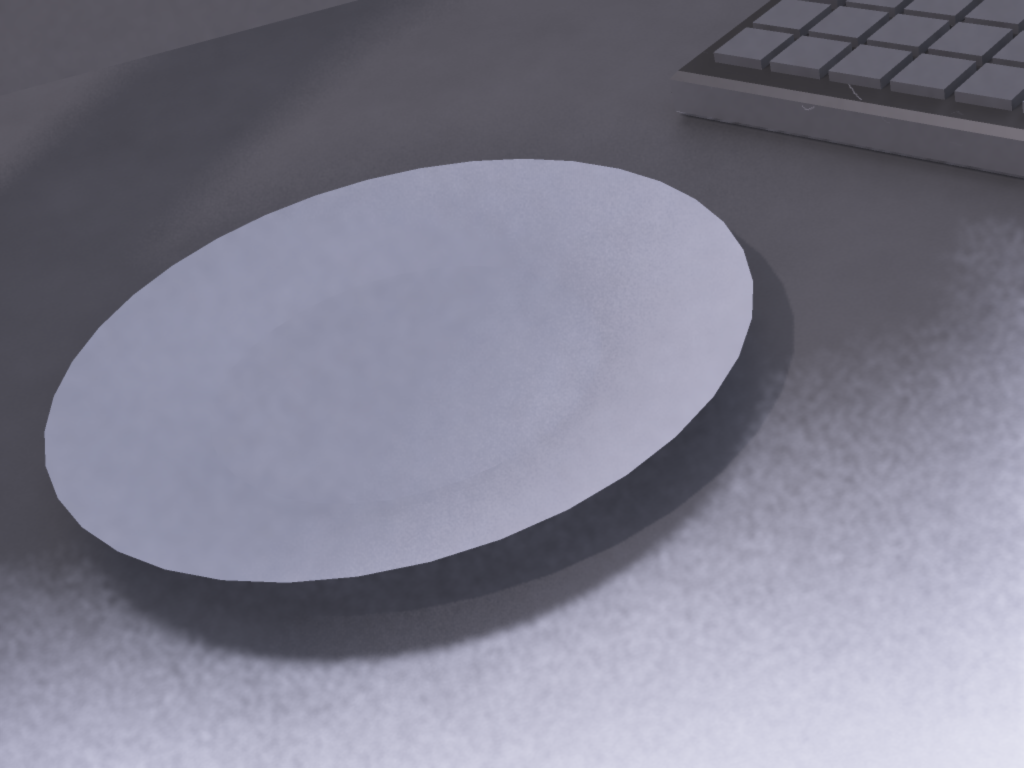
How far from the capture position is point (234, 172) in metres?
0.57

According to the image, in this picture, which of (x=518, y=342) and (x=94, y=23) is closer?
(x=518, y=342)

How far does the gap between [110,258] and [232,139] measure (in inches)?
2.70

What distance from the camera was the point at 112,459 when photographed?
0.44m

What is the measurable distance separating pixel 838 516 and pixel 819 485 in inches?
0.44

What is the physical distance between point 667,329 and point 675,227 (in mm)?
42

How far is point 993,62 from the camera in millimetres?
495

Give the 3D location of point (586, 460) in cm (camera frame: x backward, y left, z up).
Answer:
(-39.7, -1.6, -1.6)

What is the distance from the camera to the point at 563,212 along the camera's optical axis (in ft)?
1.60

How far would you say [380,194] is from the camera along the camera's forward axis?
0.51 meters

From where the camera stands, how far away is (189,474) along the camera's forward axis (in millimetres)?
432

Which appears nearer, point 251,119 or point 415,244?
point 415,244

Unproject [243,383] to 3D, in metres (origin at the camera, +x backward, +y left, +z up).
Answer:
(-0.467, 0.066, 0.000)

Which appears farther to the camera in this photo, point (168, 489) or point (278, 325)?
point (278, 325)

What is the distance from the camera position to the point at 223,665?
38.8cm

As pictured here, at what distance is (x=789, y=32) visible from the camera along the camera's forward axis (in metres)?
0.54

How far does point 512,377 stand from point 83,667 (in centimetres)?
11.8
